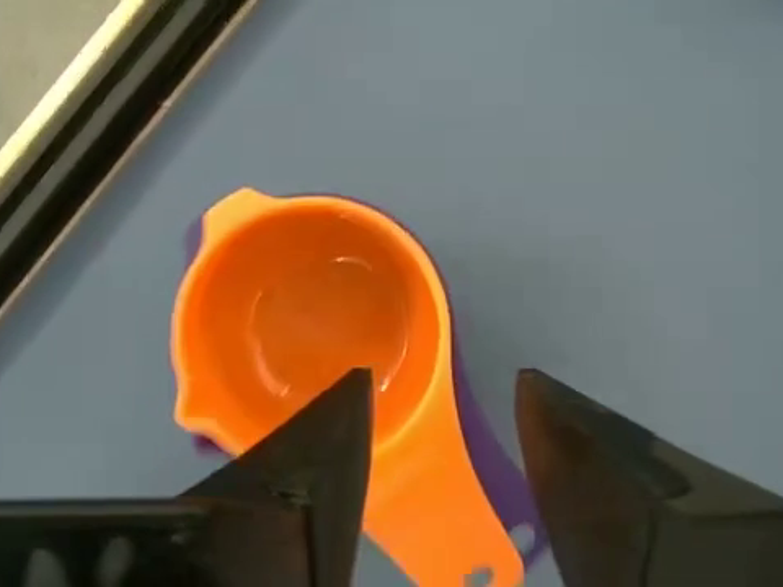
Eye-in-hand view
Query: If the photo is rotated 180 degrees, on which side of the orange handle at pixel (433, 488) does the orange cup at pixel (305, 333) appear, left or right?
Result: Right
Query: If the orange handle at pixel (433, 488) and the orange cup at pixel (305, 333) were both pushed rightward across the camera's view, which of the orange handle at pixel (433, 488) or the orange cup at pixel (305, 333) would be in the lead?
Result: The orange handle
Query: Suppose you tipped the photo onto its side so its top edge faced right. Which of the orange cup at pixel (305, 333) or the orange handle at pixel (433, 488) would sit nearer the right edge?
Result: The orange cup
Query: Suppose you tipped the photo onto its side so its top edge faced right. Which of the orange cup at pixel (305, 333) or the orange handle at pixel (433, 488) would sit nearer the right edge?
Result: The orange cup
